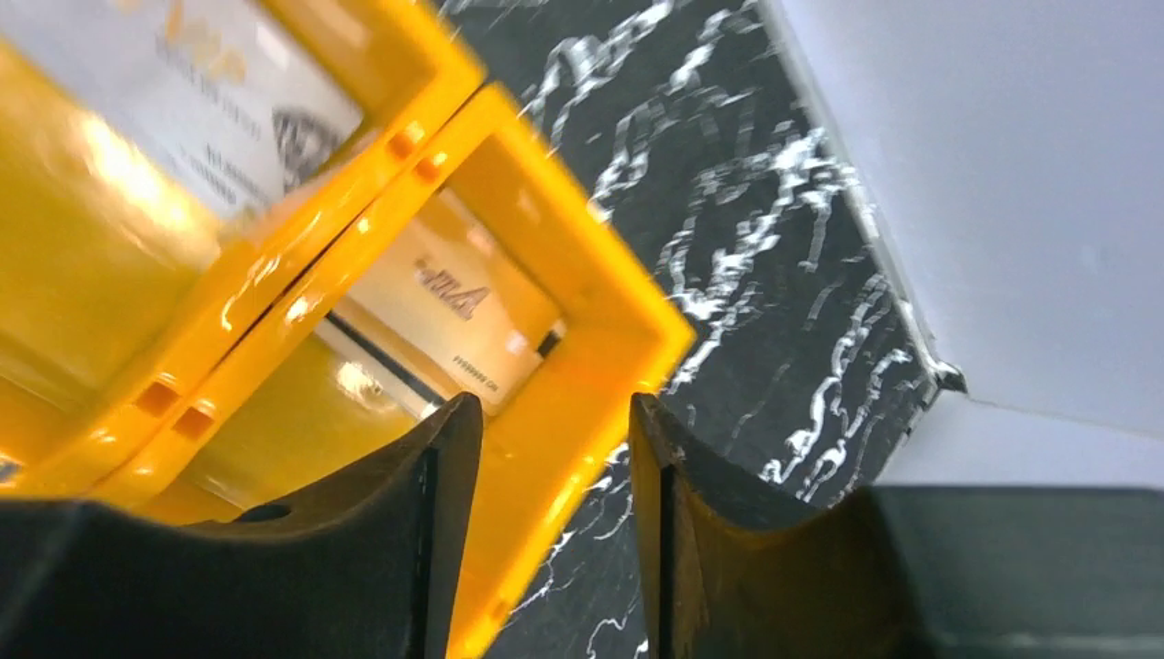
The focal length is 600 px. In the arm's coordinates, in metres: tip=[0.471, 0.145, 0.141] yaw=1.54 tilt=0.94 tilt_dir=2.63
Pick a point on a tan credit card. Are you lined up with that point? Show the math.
Tan credit card: pixel (446, 308)
Where the gripper would land, going straight down: (414, 363)
Error right in the picture ≈ 0.013 m
Error up in the picture ≈ 0.022 m
Picture right, in the arm's axes = (cos(yaw), sin(yaw)) = (cos(1.54), sin(1.54)) = (0.031, 1.000)
Picture up, in the arm's axes = (-sin(yaw), cos(yaw)) = (-1.000, 0.031)
Move = error right * picture right + error up * picture up = 0.013 * (0.031, 1.000) + 0.022 * (-1.000, 0.031) = (-0.022, 0.014) m
Goal = tip + move = (0.471, 0.145) + (-0.022, 0.014) = (0.449, 0.159) m
Distance to move = sqrt((-0.022)^2 + 0.014^2) = 0.026 m
Lined up (within 0.02 m)? 0.026 >= 0.02, so no
